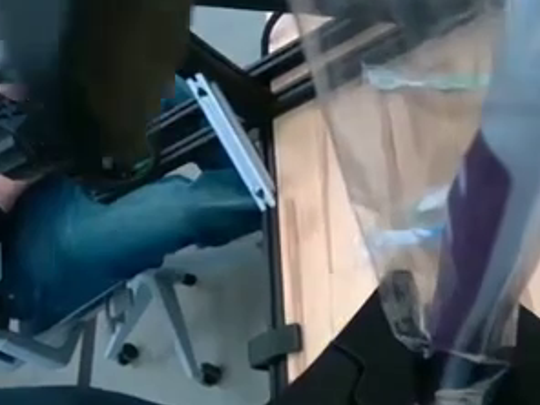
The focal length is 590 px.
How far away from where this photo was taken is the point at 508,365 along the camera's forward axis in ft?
0.227

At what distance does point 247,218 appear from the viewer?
4.164ft

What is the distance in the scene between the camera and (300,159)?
62.6 cm

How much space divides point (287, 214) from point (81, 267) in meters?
0.764

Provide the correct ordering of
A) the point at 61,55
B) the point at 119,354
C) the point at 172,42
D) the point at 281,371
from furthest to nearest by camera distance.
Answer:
1. the point at 119,354
2. the point at 281,371
3. the point at 172,42
4. the point at 61,55

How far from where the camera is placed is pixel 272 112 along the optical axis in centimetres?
66.9

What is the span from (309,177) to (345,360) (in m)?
0.540

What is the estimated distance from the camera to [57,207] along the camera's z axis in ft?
4.165

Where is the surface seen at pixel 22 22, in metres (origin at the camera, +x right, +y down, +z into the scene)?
(-0.014, -0.011, 0.038)

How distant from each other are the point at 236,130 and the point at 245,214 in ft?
2.141

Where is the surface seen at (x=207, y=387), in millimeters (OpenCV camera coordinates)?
(-167, 516, 1715)

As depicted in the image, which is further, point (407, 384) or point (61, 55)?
point (407, 384)

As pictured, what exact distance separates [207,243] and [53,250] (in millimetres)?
290

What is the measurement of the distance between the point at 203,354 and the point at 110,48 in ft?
5.866

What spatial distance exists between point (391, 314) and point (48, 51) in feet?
0.195

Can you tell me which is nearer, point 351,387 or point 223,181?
point 351,387

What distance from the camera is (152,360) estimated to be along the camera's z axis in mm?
1903

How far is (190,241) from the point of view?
1.262m

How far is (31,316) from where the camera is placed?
1.369m

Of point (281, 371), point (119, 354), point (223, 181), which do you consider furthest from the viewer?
point (119, 354)

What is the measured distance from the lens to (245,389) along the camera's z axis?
5.320 feet

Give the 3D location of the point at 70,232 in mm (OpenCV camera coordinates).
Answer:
(-380, 58, 1245)
